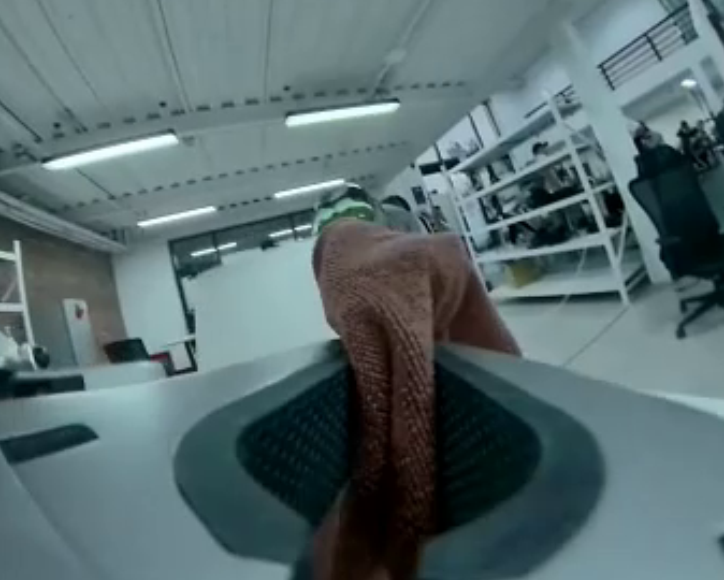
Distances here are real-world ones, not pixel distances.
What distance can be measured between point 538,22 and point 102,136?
457.2 centimetres

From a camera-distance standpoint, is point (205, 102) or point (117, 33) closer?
point (117, 33)

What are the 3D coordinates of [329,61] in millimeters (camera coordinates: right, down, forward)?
(-343, -2056, 2460)

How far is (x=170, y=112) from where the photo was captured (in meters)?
2.588

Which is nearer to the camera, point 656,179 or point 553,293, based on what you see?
point 656,179

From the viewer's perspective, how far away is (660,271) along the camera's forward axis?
2258 millimetres

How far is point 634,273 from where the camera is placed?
245.1 centimetres

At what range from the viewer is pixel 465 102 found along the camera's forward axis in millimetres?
3668

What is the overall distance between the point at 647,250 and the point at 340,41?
3.351 m

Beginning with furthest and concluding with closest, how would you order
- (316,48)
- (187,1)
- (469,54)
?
(469,54) → (316,48) → (187,1)

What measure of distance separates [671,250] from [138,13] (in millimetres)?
3626

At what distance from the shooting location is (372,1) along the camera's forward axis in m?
1.776

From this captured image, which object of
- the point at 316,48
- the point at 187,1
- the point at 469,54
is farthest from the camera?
the point at 469,54

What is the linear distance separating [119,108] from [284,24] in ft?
5.699

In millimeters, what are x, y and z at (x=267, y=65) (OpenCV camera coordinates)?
(-880, -1875, 2302)

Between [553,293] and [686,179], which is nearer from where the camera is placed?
[686,179]

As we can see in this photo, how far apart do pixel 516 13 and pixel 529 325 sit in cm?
314.8

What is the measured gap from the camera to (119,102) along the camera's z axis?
217.5cm

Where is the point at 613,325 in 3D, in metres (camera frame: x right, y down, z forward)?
(1.899, 0.394, 2.167)

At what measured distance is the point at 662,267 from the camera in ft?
7.305

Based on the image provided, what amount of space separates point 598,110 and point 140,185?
570.9 centimetres

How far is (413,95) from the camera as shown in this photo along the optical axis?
3.323 metres

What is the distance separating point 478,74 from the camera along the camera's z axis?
326.7 centimetres
